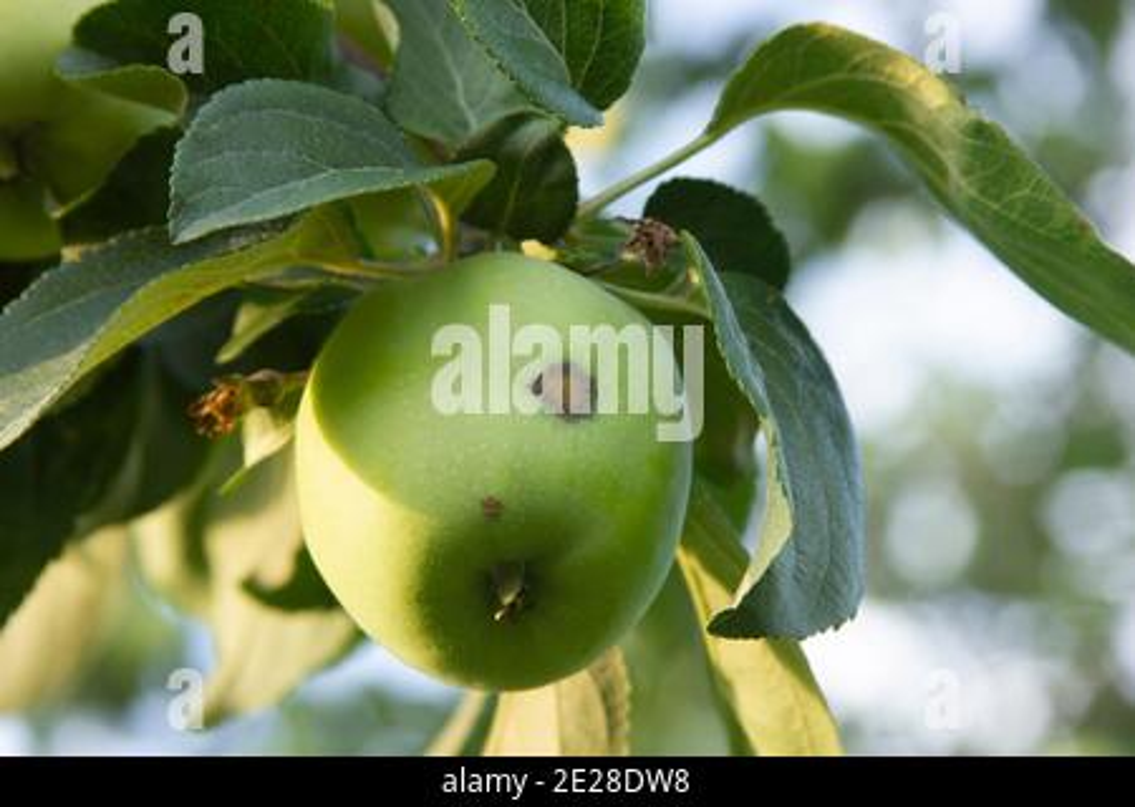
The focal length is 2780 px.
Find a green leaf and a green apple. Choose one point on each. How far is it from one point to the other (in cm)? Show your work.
Green leaf: pixel (800, 467), depth ≈ 45.3 cm
Green apple: pixel (485, 485), depth ≈ 42.1 cm
Offset across the image ≈ 5.0 cm
Depth offset = 45.3 − 42.1 = 3.2 cm
Distance = √(offset across the image² + depth offset²) = √(5.0² + 3.2²) = 5.9 cm
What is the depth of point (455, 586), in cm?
43.1
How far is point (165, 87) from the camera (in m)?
0.476
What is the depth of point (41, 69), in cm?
48.8
